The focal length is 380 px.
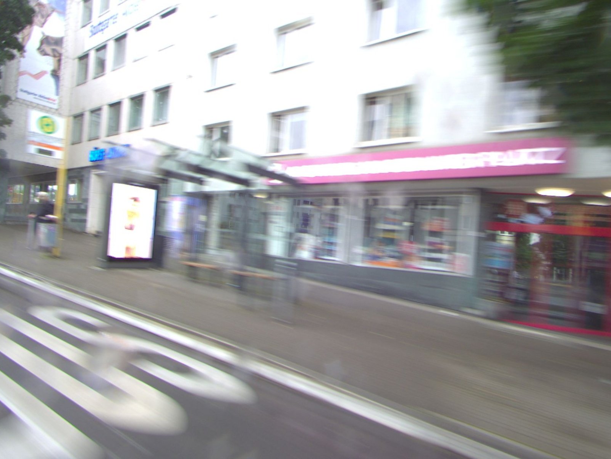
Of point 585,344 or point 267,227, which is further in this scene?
point 267,227

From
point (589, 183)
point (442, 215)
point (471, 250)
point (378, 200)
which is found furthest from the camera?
point (378, 200)

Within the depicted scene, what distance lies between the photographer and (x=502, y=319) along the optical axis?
866cm

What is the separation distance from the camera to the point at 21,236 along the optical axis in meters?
14.3

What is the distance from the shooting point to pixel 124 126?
703 inches

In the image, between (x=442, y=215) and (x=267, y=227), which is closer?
(x=442, y=215)

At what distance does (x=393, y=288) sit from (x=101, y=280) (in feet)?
22.2

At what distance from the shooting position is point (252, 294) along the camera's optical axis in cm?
773

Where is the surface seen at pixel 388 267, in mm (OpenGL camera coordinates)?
(2269, -994, -10094)

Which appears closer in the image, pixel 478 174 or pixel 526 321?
pixel 478 174

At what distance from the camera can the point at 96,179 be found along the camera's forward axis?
64.8 ft

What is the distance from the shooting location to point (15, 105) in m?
20.0

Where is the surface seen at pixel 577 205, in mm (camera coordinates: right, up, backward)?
(7713, 635, -10352)

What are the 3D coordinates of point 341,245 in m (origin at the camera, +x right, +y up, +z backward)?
(1.11, -0.48, -11.28)

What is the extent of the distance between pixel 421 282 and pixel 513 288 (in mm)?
5930

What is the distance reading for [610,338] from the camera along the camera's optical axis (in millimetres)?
8033

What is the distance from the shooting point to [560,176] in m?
7.24

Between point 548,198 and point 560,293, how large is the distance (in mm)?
6862

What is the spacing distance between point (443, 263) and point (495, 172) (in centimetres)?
272

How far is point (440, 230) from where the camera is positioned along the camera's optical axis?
9.68 meters

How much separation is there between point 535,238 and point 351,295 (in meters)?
7.45

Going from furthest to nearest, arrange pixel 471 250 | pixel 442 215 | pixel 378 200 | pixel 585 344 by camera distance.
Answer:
pixel 378 200, pixel 442 215, pixel 471 250, pixel 585 344

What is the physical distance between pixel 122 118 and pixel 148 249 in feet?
35.8
